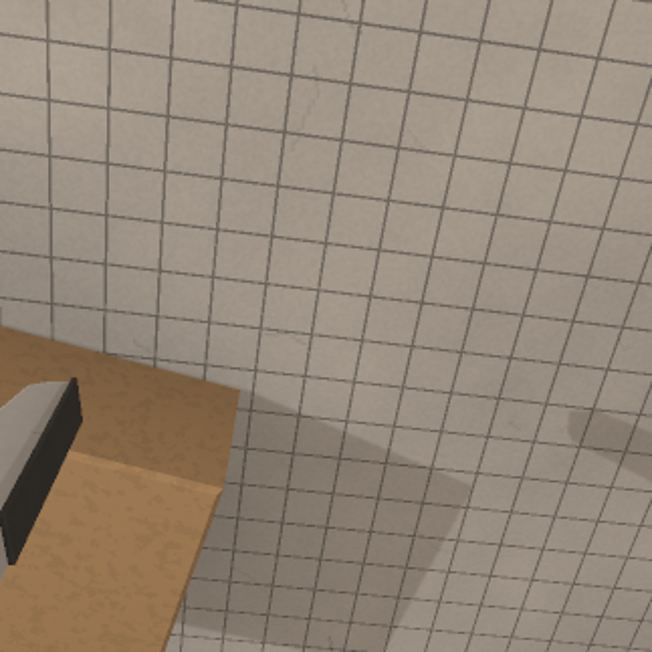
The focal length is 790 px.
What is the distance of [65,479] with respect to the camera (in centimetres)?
11.8

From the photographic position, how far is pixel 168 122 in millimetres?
116

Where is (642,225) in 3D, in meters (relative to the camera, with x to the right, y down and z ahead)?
(0.051, -0.016, 0.125)

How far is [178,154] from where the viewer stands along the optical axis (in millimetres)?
119

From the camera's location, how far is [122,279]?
0.426 ft

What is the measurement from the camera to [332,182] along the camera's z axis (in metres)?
0.121

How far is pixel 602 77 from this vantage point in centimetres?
11.2

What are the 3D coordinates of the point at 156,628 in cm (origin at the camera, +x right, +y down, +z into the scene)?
(-2.8, 4.9, 13.5)

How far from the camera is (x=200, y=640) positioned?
0.176 m

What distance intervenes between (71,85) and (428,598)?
0.122 metres

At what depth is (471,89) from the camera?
0.372 ft
